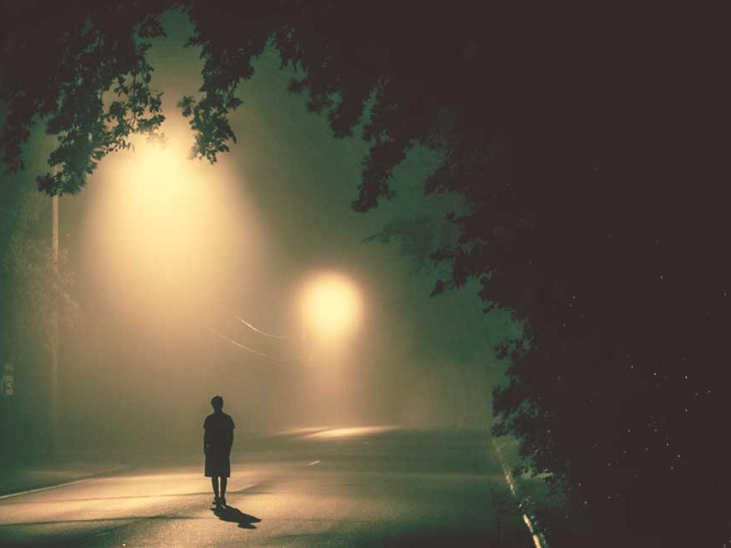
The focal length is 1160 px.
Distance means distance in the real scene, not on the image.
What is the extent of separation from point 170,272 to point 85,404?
6.97 meters

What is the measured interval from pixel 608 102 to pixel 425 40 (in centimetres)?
142

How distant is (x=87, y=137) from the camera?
11702 mm

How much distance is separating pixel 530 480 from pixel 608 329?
1491cm

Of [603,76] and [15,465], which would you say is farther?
[15,465]

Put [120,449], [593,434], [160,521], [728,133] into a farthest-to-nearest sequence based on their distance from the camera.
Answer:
[120,449], [160,521], [593,434], [728,133]

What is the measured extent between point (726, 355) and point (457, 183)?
4123 millimetres

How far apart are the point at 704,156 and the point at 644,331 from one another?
171 cm

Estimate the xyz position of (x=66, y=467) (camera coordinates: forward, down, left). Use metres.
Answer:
(28.99, 4.84, 7.48)

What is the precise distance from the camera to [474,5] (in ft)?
27.2

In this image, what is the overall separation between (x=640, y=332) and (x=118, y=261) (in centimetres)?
4545

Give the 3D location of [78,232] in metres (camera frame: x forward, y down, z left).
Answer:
(45.06, -1.62, 11.16)

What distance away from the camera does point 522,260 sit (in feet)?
30.1

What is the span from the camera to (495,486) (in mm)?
23118

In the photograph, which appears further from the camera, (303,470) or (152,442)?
(152,442)

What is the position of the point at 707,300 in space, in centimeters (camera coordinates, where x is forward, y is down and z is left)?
(784, 18, -230)

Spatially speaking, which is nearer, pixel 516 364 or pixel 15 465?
pixel 516 364

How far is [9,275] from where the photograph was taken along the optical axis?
99.5 feet

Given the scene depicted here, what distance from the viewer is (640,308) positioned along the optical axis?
8624 millimetres

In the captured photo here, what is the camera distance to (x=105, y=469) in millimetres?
28145

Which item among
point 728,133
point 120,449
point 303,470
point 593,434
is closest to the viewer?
point 728,133

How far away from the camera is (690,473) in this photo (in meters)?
8.72

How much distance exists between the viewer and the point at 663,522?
31.9 ft
